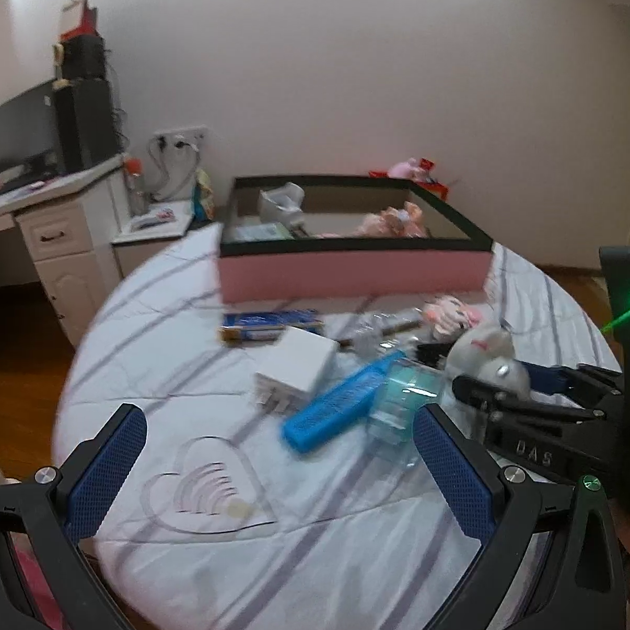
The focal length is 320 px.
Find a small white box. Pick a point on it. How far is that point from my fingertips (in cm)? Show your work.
Where the fingertips would meet: at (276, 396), depth ≈ 13.1 cm
Small white box: at (289, 375), depth ≈ 19.2 cm
Ahead = object depth - fingertip depth = 19.2 - 13.1 = 6.1 cm
Right of the fingertips ≈ 0.8 cm
Down from the fingertips ≈ 0.3 cm
Total distance = √(ahead² + right² + down²) = √(6.1² + 0.8² + 0.3²) = 6.2 cm
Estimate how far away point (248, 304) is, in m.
0.285
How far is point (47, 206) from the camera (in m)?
0.831
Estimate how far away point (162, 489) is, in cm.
14.7
